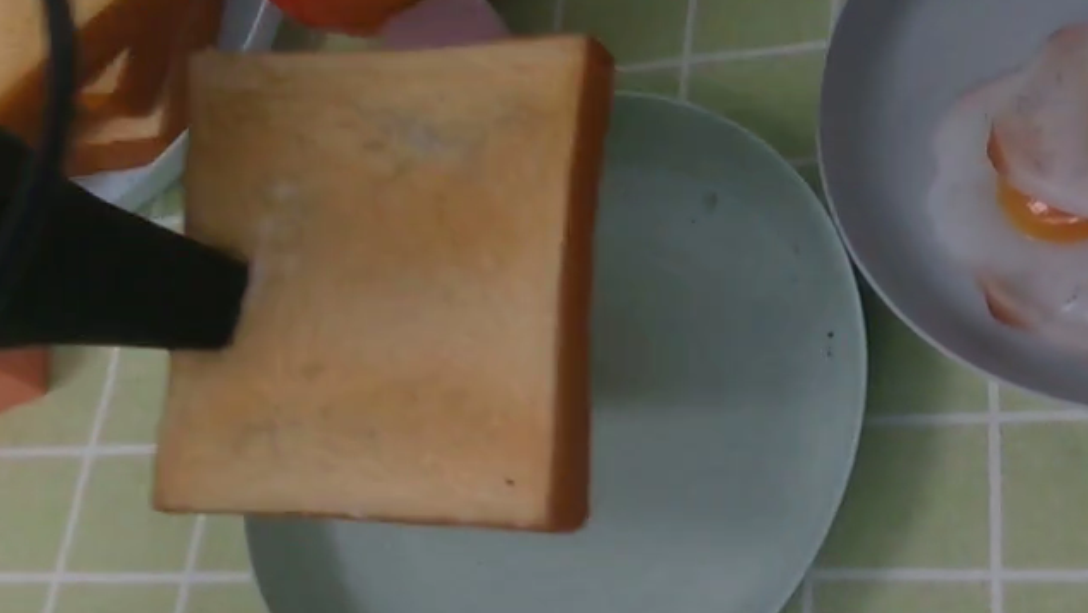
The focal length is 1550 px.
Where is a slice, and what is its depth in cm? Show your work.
Location: (388, 167)
Edge pixels: (370, 517), (396, 54)
Apparent span = √((396 − 370)² + (517 − 54)²) = 464 px
Physical span ≈ 11.5 cm
Distance = focal length × physical span ÷ apparent span = 1550 × 11.5 ÷ 464 = 38.4 cm
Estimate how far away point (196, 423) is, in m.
0.393
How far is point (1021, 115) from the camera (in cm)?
41.3
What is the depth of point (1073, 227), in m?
0.403
